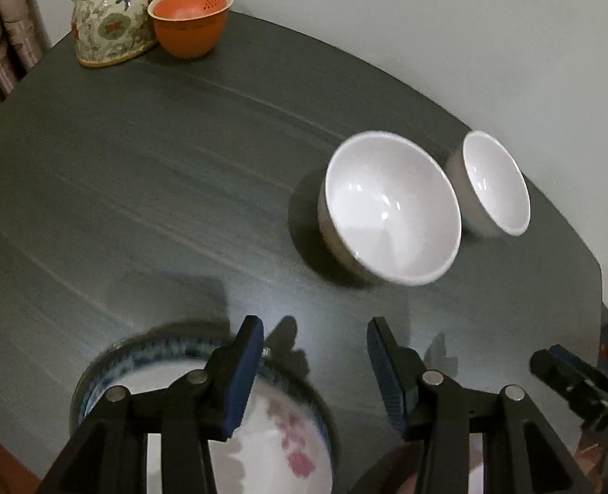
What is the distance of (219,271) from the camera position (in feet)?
0.63

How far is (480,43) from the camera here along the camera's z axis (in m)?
0.21

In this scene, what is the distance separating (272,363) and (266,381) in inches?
0.67

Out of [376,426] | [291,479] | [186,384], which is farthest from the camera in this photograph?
[376,426]

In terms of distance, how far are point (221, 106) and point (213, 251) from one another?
0.13 metres

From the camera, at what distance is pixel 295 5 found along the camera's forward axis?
0.26m

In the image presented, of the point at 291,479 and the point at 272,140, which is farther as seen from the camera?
the point at 272,140

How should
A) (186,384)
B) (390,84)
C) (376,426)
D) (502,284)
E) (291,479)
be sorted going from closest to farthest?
(186,384) < (291,479) < (376,426) < (502,284) < (390,84)

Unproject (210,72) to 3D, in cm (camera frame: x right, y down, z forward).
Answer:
(-9.4, -17.2, 23.5)

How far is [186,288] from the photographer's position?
0.18 meters

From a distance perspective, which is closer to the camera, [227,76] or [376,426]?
[376,426]

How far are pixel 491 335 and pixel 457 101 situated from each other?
11.43 inches

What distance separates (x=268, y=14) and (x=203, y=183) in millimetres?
259

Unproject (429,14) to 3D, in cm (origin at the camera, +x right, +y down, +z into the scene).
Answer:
(13.4, -25.5, 21.2)

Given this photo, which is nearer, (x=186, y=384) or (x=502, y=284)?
(x=186, y=384)

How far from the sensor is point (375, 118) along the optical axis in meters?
0.27

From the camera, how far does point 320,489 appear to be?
0.501ft

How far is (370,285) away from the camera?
21.8cm

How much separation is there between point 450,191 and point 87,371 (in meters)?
0.30

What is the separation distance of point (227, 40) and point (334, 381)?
0.35 metres

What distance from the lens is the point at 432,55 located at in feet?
0.85

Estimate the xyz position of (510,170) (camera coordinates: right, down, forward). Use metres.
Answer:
(0.223, -0.084, 0.243)

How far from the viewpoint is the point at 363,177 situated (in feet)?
0.69
